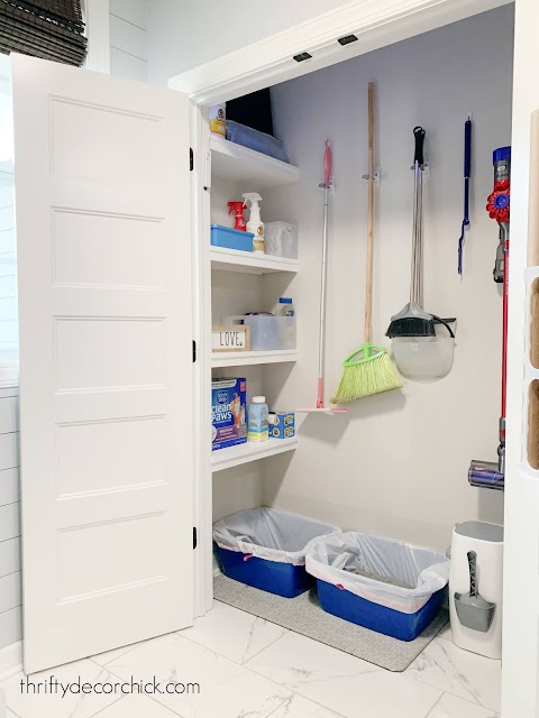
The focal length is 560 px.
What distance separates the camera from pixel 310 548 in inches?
89.4

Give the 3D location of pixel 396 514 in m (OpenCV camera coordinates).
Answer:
(0.56, 0.68, 2.43)

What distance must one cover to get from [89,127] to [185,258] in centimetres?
53

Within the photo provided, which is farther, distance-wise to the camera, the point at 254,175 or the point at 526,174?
the point at 254,175

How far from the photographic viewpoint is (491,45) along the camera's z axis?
2090mm

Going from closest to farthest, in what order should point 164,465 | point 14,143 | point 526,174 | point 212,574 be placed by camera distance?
point 526,174 → point 14,143 → point 164,465 → point 212,574

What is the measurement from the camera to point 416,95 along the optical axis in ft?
7.50

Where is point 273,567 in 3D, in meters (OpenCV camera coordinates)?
(0.02, 0.87, 2.33)

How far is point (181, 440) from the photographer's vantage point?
6.79 feet

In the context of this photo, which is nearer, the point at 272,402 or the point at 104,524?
the point at 104,524

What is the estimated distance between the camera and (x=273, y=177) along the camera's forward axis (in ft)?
8.61

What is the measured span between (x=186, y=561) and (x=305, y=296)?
130 cm

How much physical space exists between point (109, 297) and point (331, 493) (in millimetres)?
1402

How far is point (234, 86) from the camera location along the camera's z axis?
197cm

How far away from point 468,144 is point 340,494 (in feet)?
5.21

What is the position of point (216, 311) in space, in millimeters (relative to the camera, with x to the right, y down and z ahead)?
(-249, -223, 2602)

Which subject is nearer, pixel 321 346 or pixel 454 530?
pixel 454 530

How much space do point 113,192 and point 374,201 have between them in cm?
112

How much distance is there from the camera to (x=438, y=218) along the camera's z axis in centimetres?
225

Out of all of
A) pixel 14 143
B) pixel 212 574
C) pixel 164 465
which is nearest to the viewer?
pixel 14 143

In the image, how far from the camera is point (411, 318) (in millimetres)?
2203

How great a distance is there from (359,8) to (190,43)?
0.73m

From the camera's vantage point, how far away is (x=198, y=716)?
1615 mm
